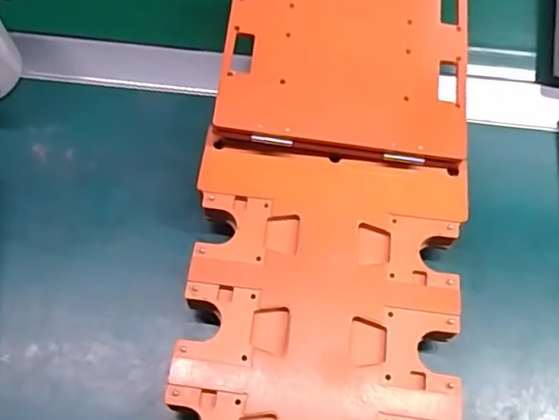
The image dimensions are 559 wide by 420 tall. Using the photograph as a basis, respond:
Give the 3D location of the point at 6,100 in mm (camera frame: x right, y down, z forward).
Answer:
(-205, -80, 431)

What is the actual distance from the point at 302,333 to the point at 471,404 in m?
0.112

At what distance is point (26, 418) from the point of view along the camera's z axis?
332mm

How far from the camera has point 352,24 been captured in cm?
39.8

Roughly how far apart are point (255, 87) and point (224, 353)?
0.166 metres

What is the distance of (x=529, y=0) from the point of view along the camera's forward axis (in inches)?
20.89

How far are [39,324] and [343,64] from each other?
25.5 cm

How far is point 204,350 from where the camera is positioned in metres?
0.324

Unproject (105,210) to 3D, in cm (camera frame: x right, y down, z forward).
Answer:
(-12.2, 0.1, 40.1)

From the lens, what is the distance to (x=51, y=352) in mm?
347

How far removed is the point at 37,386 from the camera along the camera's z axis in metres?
0.339

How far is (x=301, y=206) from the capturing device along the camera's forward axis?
1.203 feet

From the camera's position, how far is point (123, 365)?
35.0 centimetres

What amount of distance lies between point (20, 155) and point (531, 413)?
372 millimetres

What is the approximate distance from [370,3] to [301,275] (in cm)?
19.4

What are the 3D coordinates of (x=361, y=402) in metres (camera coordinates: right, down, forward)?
(0.043, 0.105, 0.316)

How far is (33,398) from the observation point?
13.25 inches
